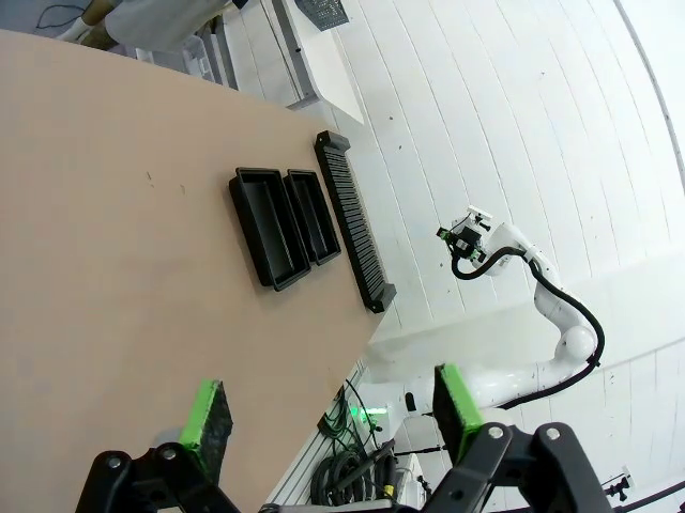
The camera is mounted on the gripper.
- What depth does the camera see pixel (x=546, y=49) at, in inches? Format: JSON
- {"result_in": 67.8}
- What depth does the camera see pixel (x=318, y=39) at, in inches? Format: JSON
- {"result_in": 53.6}
- What depth does the camera see pixel (x=410, y=397) at, in inches? Format: JSON
- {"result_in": 40.3}
- What depth does the camera see pixel (x=123, y=290) at, in inches? Format: JSON
- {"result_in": 13.1}
- What depth does the camera see pixel (x=105, y=239) at, in inches? Format: JSON
- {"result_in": 12.8}
- What depth does the camera see pixel (x=469, y=33) at, in inches? Format: JSON
- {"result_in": 72.9}
- What's the 3D distance pixel (x=410, y=397) to pixel (x=62, y=347), in inches? Format: JSON
- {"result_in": 36.5}
